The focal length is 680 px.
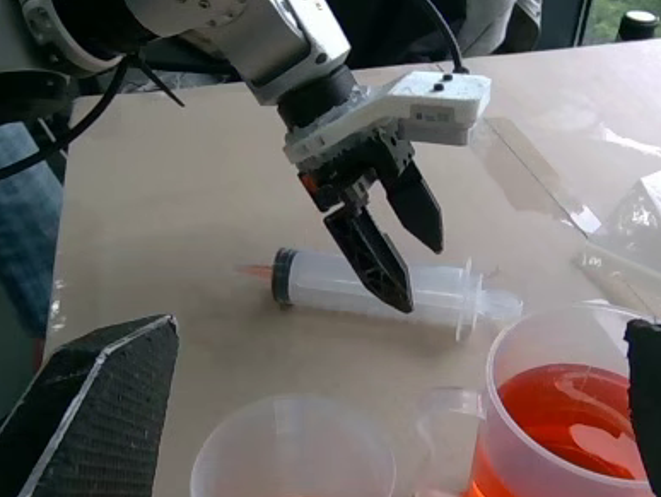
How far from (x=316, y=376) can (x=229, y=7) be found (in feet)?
0.65

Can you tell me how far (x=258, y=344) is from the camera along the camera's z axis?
40.1cm

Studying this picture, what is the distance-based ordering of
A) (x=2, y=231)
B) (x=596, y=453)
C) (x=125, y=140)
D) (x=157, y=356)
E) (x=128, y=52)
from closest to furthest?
(x=157, y=356)
(x=596, y=453)
(x=128, y=52)
(x=125, y=140)
(x=2, y=231)

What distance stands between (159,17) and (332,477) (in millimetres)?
232

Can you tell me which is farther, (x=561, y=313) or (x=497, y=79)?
(x=497, y=79)

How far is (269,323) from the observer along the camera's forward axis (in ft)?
1.36

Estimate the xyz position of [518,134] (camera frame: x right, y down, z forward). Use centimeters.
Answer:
(16.3, -9.8, 59.7)

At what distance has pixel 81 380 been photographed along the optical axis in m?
0.07

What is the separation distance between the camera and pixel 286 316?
41.8 centimetres

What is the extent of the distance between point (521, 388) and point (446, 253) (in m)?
0.20

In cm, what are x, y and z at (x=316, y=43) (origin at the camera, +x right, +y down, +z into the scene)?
(-0.7, -10.3, 35.4)

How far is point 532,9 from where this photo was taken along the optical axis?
0.91 meters

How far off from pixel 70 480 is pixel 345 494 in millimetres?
244

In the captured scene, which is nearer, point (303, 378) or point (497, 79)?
point (303, 378)

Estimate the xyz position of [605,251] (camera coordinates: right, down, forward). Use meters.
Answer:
(0.187, 0.003, 0.459)

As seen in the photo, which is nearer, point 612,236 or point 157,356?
point 157,356

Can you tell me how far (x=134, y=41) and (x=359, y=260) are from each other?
163mm

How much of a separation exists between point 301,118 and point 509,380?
18.2 cm

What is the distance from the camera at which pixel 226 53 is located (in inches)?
14.02

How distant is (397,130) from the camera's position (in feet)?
1.16

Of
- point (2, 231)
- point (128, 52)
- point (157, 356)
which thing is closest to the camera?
point (157, 356)

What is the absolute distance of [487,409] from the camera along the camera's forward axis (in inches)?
9.65

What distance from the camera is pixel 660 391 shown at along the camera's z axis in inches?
3.52
